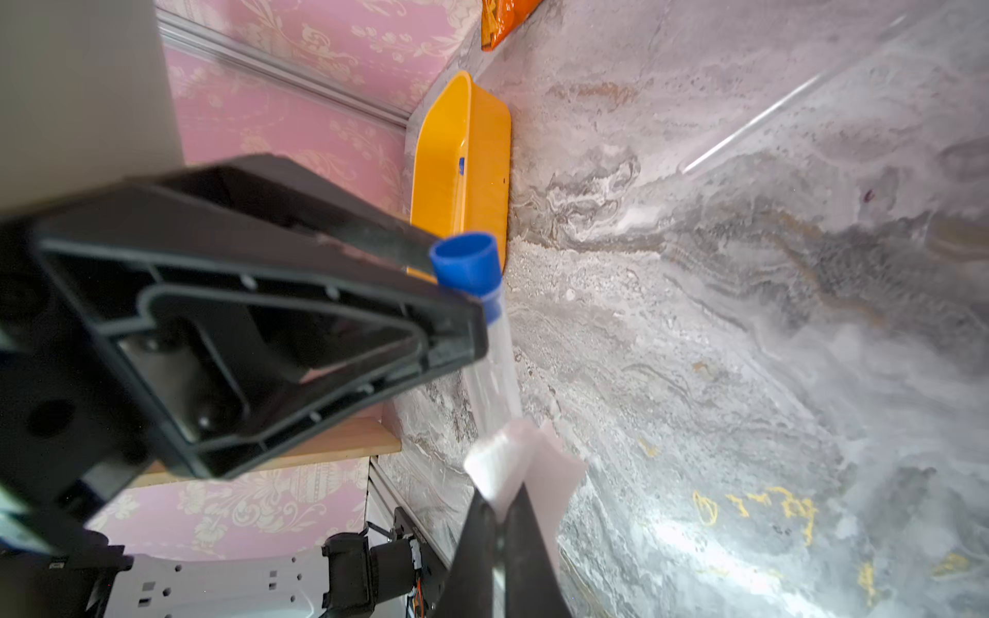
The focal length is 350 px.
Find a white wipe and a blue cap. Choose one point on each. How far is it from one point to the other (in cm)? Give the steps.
White wipe: pixel (519, 456), depth ~ 8.5 cm
Blue cap: pixel (465, 256), depth ~ 8.3 cm
Difference in the image plane ~ 4.7 cm
Depth difference = 8.5 - 8.3 = 0.2 cm
Distance = sqrt(difference in the image plane**2 + depth difference**2) = sqrt(4.7**2 + 0.2**2) = 4.7 cm
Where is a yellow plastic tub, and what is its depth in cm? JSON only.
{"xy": [444, 181], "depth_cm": 51.0}
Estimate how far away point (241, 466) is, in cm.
8.9
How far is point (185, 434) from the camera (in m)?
0.081
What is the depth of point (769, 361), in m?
0.181
